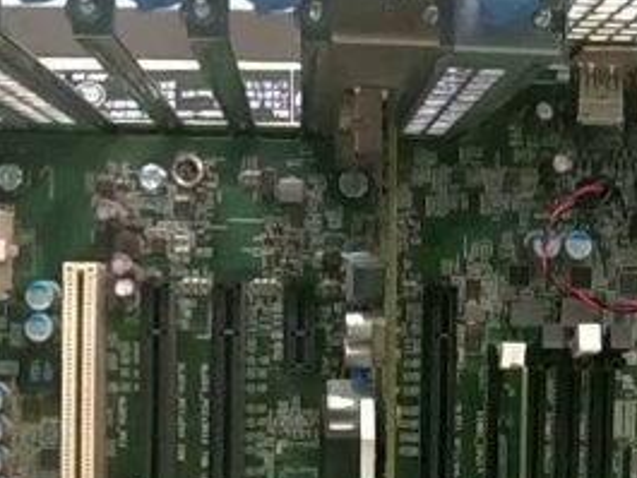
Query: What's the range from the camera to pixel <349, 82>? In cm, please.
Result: 20.0 centimeters
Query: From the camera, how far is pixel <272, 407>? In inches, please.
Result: 10.9 inches
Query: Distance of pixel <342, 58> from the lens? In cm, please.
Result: 18.1 centimeters
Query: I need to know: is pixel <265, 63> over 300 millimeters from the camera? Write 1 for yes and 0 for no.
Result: 0
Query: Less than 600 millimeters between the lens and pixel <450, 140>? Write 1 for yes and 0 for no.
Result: 1
